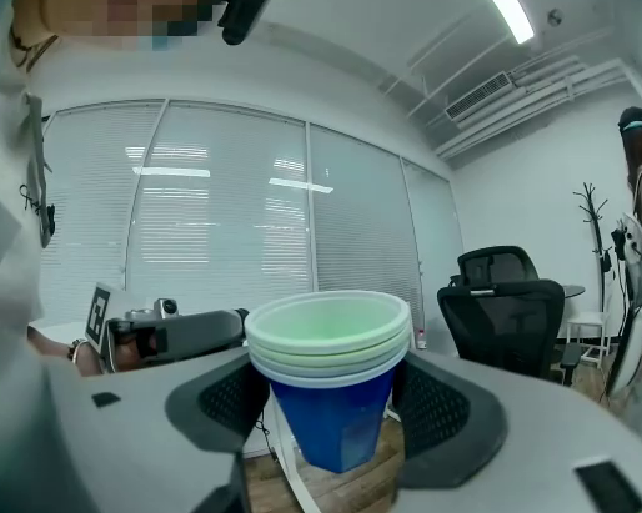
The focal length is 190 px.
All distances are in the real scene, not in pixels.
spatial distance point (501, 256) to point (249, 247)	1.2 m
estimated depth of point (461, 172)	2.2 m
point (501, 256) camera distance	0.5 m
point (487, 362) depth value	0.6 m
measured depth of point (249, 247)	1.1 m
